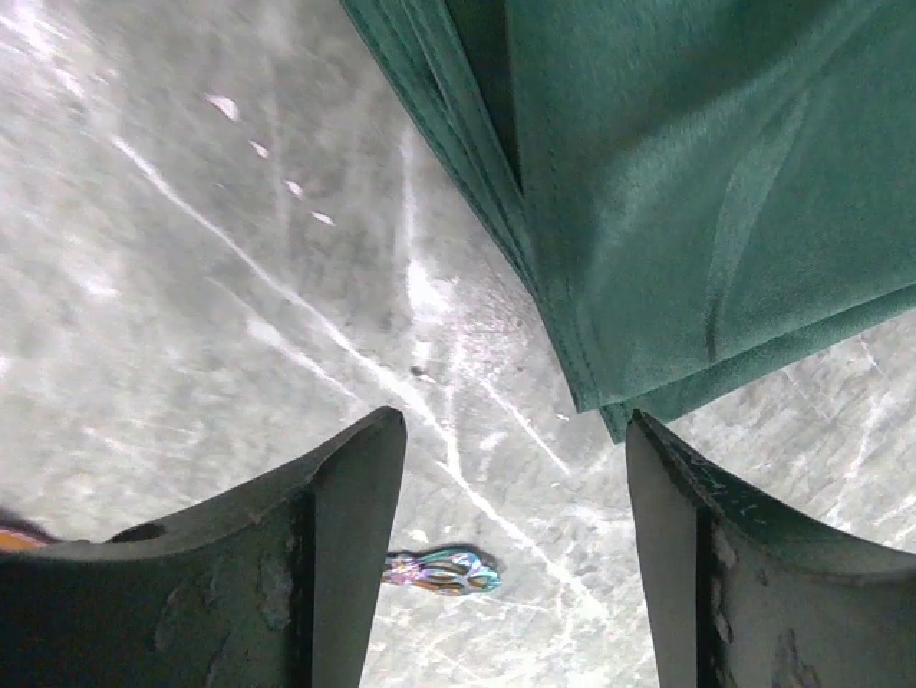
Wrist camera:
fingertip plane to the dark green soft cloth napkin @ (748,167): 5.2cm
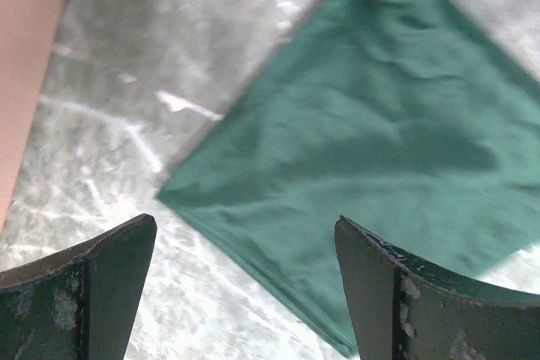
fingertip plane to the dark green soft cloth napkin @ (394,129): 10.6cm
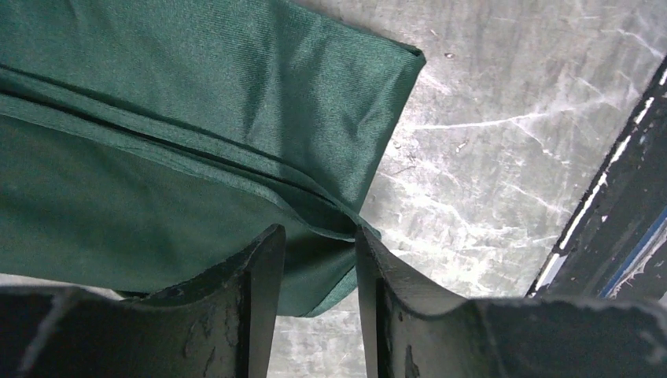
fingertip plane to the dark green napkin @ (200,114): 3.1cm
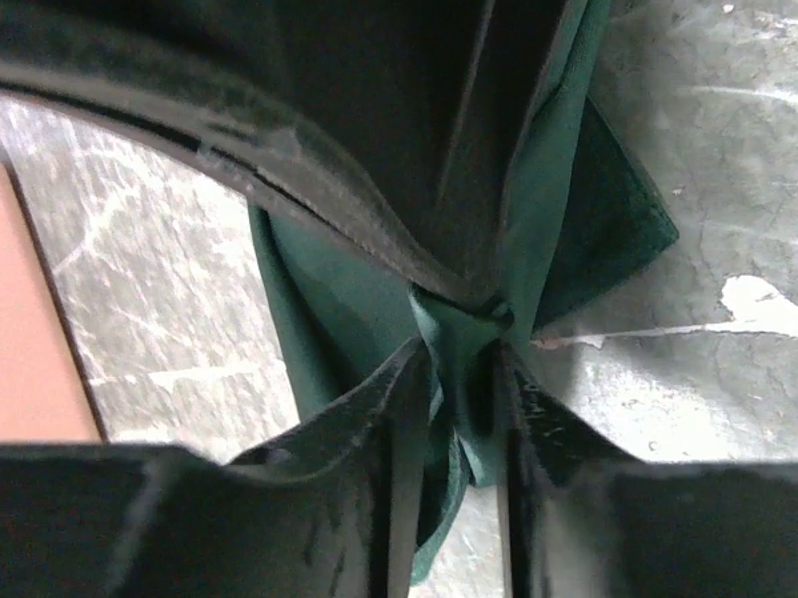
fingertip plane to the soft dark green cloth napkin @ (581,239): 2.1cm
